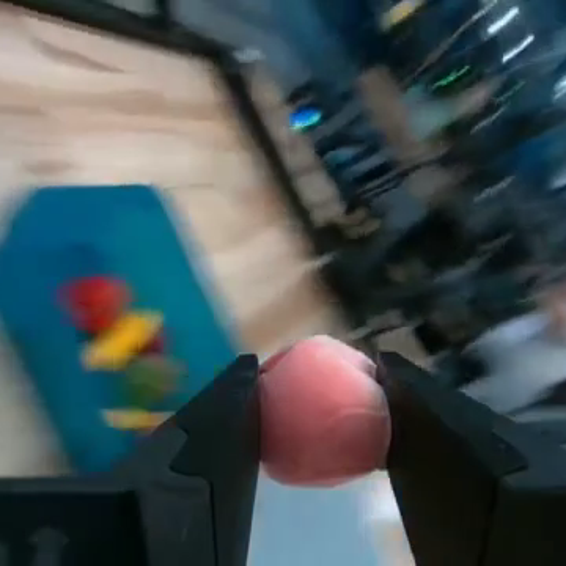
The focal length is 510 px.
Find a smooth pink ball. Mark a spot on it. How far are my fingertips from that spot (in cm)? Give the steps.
Where the fingertips would meet: at (316, 377), depth ≈ 11.0 cm
Smooth pink ball: at (324, 414), depth ≈ 9.1 cm
Forward = object depth − fingertip depth = 9.1 − 11.0 = -1.9 cm
Right of the fingertips ≈ 0.0 cm
Down from the fingertips ≈ 0.3 cm
Straight-line distance = √(forward² + right² + down²) = √((-1.9)² + 0.0² + 0.3²) = 1.9 cm
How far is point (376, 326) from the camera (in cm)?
69.1
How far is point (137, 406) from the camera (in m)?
0.33
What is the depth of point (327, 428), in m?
0.09
